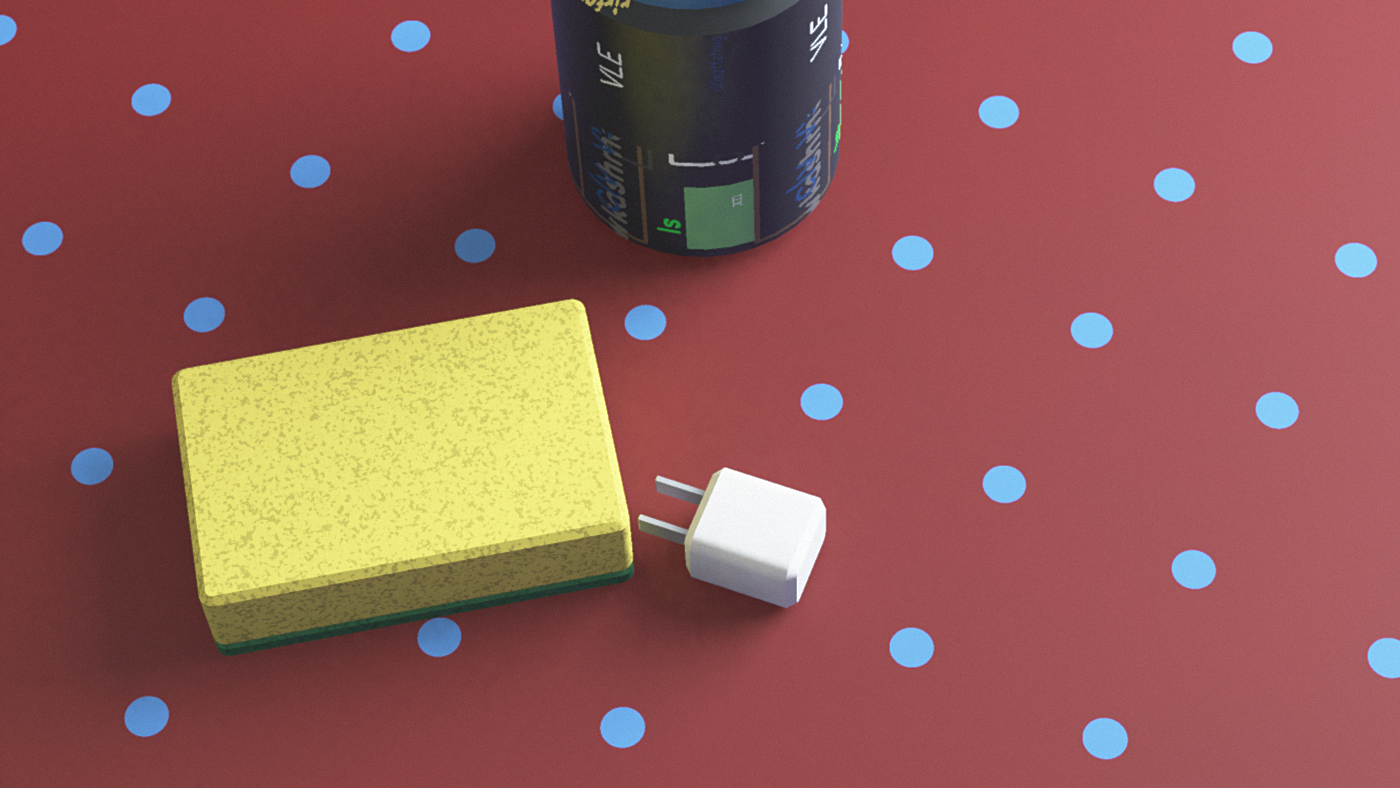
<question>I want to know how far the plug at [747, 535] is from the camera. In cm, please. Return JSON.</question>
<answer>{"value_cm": 81.4}</answer>
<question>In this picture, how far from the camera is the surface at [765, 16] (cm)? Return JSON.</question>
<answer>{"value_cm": 79.3}</answer>
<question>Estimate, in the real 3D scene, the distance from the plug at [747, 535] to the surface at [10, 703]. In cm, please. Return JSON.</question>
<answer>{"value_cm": 20.0}</answer>
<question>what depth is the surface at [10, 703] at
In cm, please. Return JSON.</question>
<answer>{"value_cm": 81.8}</answer>
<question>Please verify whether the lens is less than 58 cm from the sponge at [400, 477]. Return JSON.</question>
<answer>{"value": false}</answer>
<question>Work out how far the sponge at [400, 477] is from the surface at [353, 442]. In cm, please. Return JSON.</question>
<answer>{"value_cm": 1.7}</answer>
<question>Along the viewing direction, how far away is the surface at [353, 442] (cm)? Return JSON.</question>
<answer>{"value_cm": 82.0}</answer>
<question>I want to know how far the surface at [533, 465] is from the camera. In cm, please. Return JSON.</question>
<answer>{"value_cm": 81.5}</answer>
